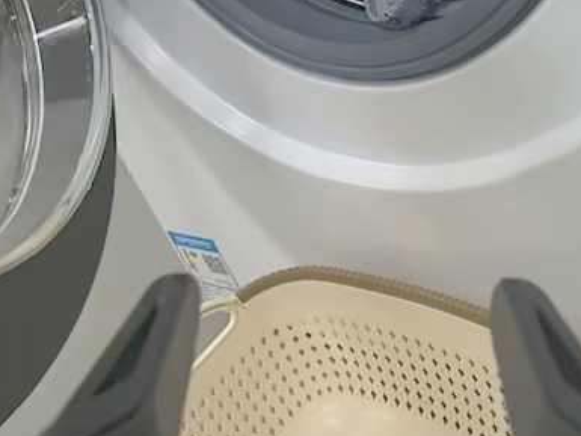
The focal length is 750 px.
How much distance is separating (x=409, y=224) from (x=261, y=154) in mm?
126

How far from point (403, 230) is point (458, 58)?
0.146 m

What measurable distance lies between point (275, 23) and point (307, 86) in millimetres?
50

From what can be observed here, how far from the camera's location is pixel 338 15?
0.519m

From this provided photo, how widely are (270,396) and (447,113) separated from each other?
0.997ft

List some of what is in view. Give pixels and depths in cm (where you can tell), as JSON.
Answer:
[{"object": "basket", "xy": [338, 374], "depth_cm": 64.8}, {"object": "blue label sticker", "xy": [204, 257]}]

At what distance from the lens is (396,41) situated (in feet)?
1.494

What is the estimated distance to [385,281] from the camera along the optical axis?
569 mm

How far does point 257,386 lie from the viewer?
2.083 ft

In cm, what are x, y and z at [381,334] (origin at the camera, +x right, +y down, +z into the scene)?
(7.3, 9.3, 59.2)

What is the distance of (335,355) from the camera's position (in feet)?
2.093

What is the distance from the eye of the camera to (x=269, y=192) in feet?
1.959

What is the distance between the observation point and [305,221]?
1.956ft

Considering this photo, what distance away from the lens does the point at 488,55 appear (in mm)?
428

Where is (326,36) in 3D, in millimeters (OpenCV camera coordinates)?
(26, -123, 500)
